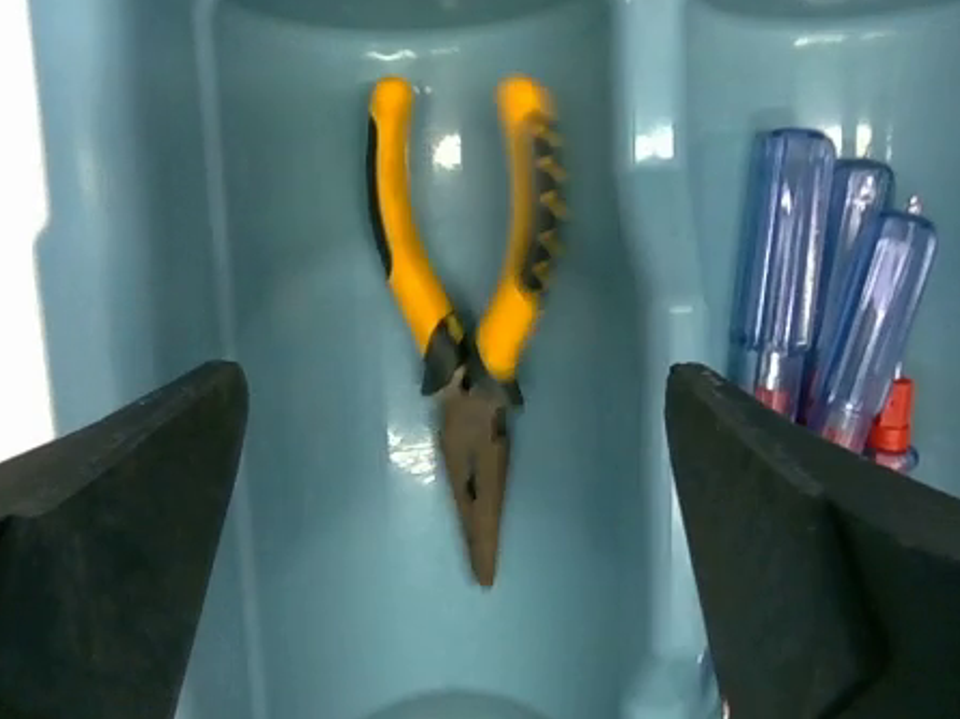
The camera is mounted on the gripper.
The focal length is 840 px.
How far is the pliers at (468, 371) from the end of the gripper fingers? 10.5 cm
